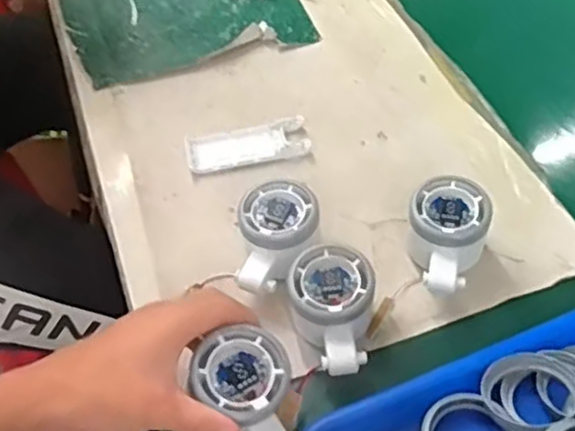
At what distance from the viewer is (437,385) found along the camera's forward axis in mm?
439

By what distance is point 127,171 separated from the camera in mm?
580

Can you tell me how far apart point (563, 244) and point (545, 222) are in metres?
0.024

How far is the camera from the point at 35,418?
0.343 metres

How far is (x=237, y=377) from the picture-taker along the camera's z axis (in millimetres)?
399

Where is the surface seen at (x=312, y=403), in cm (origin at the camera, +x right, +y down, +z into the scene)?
(1.7, 12.5, 46.5)

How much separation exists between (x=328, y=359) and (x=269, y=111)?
0.826 ft

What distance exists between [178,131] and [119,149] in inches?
2.08

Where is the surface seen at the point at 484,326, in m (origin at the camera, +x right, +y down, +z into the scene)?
(0.138, 0.078, 0.486)

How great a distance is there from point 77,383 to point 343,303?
17.2 cm

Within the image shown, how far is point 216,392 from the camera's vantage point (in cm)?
39.2

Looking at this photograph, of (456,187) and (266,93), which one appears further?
(266,93)

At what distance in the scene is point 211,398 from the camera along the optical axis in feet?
1.280

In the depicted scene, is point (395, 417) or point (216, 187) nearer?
point (395, 417)

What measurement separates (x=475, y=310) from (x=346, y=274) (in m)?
0.105

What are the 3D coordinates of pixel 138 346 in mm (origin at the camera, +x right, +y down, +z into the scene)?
(-78, 68, 366)

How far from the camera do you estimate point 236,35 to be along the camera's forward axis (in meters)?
0.679

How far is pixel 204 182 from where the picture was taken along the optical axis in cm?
57.5

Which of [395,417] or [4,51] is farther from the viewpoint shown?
[4,51]

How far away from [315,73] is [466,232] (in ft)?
0.794

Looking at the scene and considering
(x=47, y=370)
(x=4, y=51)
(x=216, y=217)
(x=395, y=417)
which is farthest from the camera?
(x=4, y=51)

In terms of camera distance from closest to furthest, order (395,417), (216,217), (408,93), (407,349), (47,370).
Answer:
1. (47,370)
2. (395,417)
3. (407,349)
4. (216,217)
5. (408,93)

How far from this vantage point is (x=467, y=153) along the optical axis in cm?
58.1
